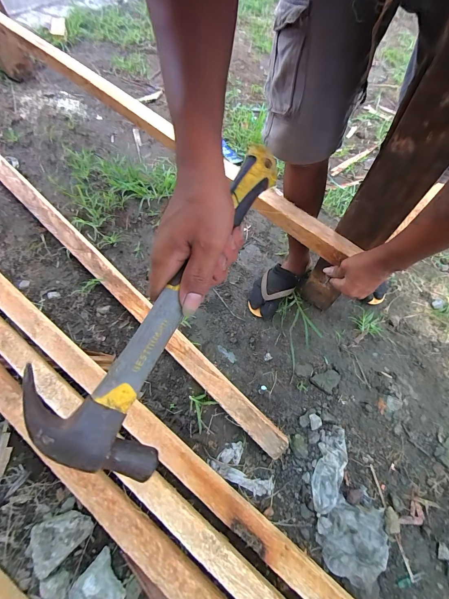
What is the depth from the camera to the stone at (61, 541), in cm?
54.1
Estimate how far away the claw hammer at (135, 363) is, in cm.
25.6
